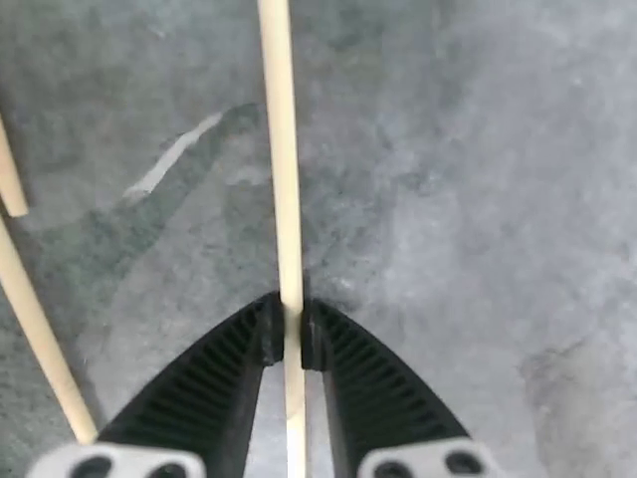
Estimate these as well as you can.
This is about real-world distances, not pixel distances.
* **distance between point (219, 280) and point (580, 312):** 9.5cm
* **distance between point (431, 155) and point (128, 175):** 6.8cm
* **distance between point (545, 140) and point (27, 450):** 17.4cm
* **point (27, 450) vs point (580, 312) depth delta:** 2.3cm
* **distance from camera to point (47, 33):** 8.9cm
